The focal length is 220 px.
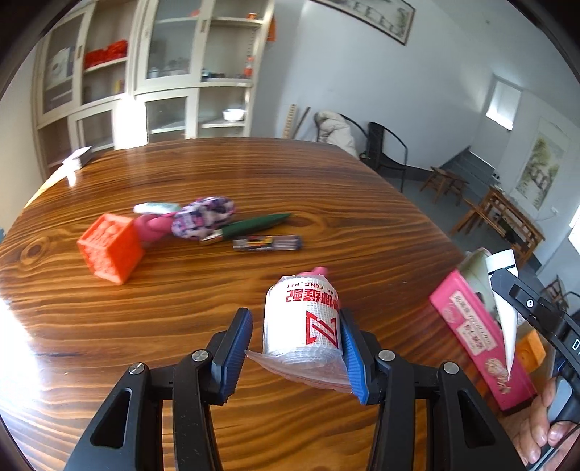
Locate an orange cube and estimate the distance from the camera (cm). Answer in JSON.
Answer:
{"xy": [110, 246], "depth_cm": 16.3}

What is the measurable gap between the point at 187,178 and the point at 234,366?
0.400m

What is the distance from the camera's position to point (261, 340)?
0.192 meters

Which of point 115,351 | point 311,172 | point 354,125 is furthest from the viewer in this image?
point 354,125

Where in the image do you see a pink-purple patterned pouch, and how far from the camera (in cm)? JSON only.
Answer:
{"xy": [203, 217], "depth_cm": 22.3}

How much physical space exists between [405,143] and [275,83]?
1.967 m

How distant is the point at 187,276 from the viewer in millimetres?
223

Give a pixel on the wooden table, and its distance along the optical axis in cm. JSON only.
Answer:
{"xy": [326, 188], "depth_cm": 44.2}

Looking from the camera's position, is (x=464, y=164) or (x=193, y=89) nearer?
(x=193, y=89)

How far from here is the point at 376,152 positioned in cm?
205.4

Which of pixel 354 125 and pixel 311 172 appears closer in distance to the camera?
pixel 311 172

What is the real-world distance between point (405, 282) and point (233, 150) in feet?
1.633

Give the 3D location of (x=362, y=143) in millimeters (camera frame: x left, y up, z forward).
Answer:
(-766, 1236, 2174)

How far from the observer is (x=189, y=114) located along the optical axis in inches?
44.80

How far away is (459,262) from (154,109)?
1736 mm

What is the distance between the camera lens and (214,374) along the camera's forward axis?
67 mm

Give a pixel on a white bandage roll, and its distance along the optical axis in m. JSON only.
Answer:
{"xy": [302, 319], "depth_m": 0.101}

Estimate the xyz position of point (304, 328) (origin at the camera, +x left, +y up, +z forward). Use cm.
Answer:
(-0.5, -3.3, 9.7)

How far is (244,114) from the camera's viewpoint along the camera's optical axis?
138.3 cm

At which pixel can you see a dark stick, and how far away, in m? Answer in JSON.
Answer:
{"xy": [300, 123], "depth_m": 1.691}

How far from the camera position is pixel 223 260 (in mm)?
251

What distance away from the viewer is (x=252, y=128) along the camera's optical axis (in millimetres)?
1739

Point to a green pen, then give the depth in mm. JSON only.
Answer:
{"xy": [253, 225], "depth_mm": 282}
